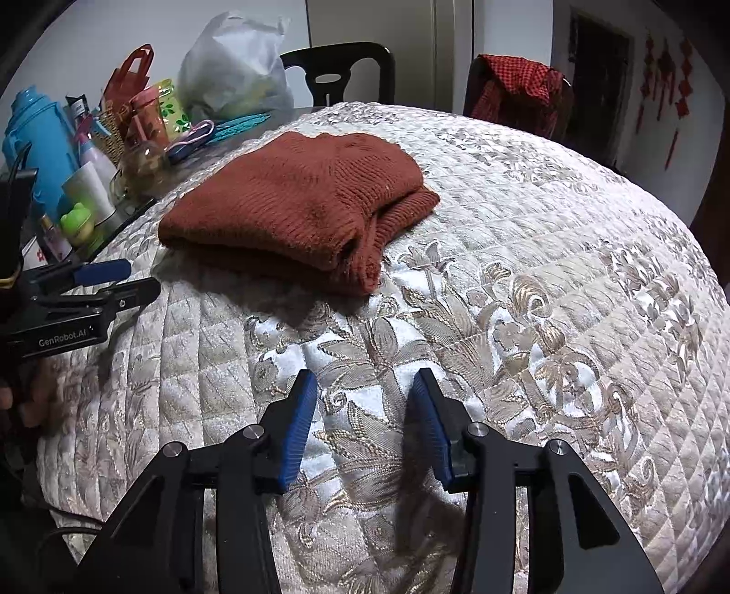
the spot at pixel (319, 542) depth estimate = 8.1cm.
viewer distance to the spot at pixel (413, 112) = 45.5cm.
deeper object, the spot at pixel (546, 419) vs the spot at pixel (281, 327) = The spot at pixel (281, 327).
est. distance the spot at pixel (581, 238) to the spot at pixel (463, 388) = 19.3cm.
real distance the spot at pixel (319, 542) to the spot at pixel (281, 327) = 10.9cm.
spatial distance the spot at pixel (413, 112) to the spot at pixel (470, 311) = 49.6cm.
